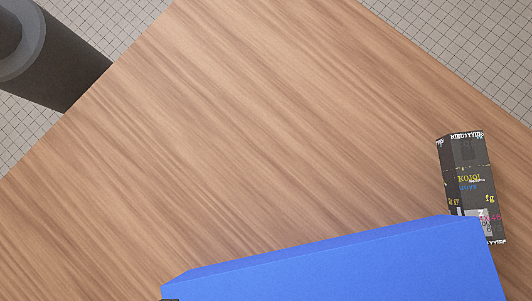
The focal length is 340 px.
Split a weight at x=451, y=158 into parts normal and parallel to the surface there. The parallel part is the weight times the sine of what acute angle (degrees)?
88°
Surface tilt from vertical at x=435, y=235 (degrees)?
90°
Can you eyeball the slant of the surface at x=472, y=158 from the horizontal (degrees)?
0°
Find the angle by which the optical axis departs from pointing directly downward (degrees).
11°
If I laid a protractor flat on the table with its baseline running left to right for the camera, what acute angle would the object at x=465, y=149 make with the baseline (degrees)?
84°
